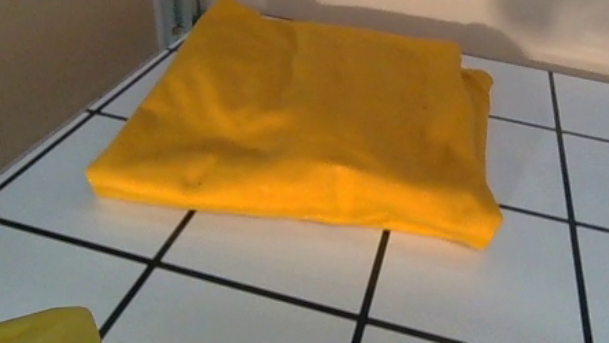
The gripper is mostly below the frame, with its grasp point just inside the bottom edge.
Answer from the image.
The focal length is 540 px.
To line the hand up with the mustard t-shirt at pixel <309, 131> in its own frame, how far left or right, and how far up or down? The in-plane displacement from the gripper axis to the mustard t-shirt at pixel <309, 131> amounts to 3.0 centimetres left and 5.5 centimetres down.
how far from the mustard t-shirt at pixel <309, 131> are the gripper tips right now About 20.9 centimetres from the mustard t-shirt at pixel <309, 131>.
